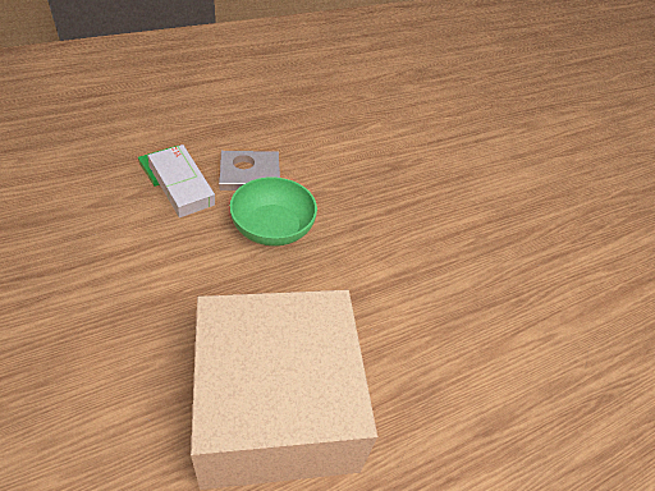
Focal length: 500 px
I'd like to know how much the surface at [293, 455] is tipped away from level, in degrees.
about 90°
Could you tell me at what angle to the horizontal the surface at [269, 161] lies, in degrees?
about 0°
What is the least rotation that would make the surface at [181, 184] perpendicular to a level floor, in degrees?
about 81°
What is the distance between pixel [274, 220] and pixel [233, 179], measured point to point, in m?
about 0.07 metres
